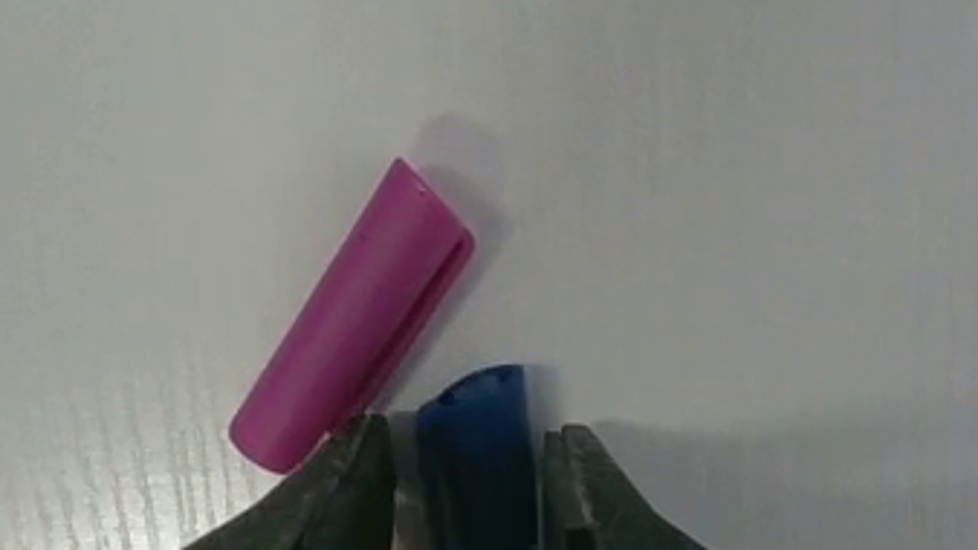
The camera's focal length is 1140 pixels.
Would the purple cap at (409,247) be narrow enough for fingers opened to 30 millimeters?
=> yes
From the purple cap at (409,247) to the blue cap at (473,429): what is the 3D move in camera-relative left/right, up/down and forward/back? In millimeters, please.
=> 7 millimeters to the right / 23 millimeters down / 7 millimeters forward
